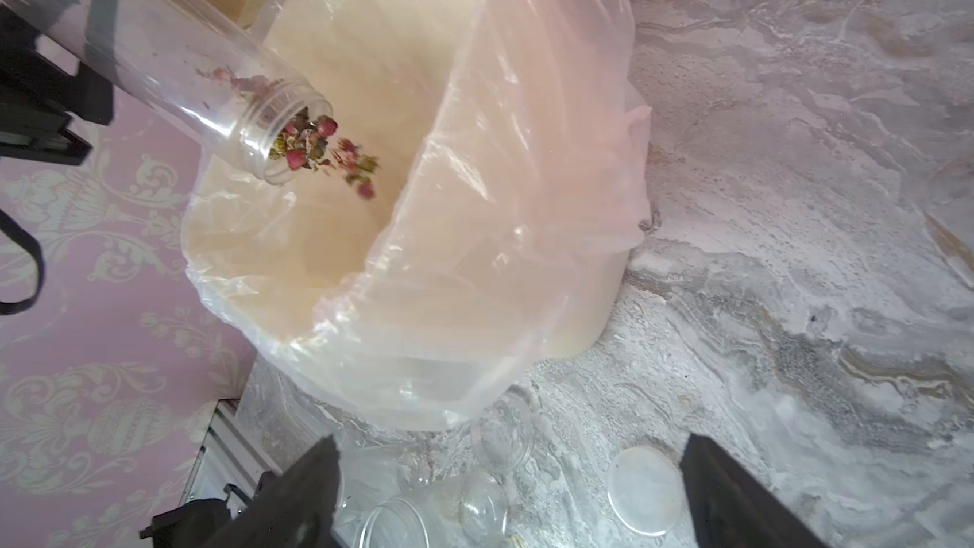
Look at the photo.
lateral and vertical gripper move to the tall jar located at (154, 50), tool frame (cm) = left 17.6, up 8.1
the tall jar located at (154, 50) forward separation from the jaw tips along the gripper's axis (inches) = 5.7
